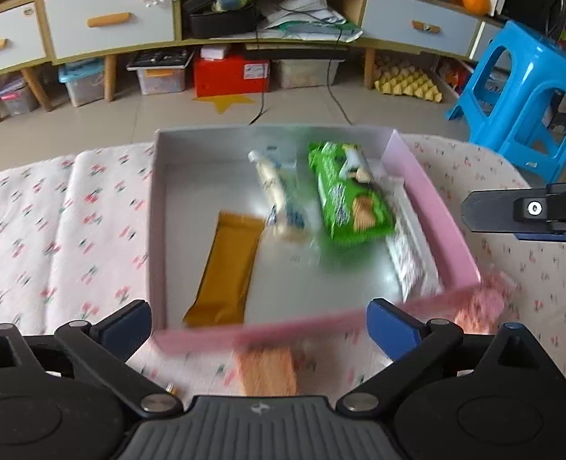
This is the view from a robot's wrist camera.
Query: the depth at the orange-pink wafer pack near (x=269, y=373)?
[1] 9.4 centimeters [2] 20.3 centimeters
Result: [2] 20.3 centimeters
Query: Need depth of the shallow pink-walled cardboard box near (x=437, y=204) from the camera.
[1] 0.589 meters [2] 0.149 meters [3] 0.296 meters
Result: [3] 0.296 meters
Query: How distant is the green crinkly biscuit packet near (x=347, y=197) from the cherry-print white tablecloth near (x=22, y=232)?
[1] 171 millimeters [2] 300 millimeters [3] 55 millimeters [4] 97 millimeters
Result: [2] 300 millimeters
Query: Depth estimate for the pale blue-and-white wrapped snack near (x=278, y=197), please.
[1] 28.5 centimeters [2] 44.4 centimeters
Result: [1] 28.5 centimeters
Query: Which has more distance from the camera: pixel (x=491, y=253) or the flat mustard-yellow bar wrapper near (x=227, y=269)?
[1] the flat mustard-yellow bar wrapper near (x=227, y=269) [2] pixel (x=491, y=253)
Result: [2] pixel (x=491, y=253)
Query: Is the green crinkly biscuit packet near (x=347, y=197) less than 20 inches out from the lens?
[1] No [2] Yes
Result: [2] Yes
